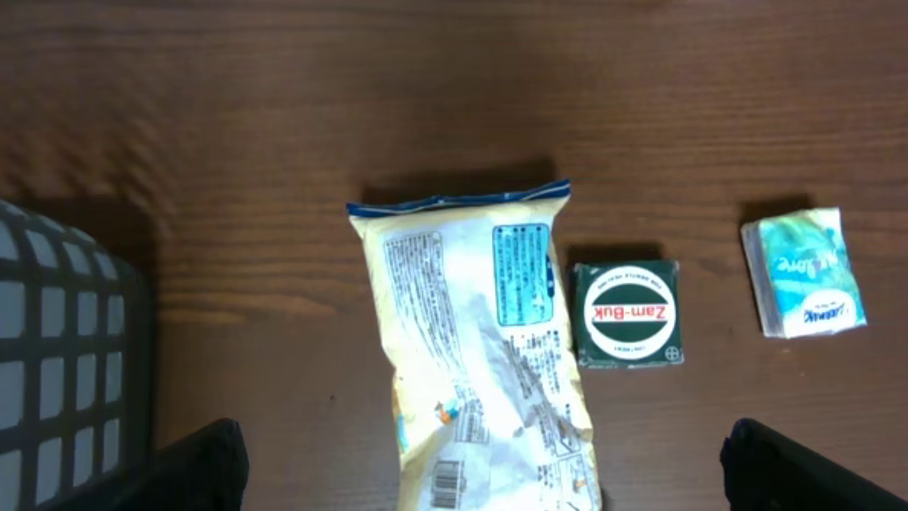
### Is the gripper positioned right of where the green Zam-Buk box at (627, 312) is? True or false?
false

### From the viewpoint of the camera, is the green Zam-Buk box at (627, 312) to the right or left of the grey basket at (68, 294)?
right

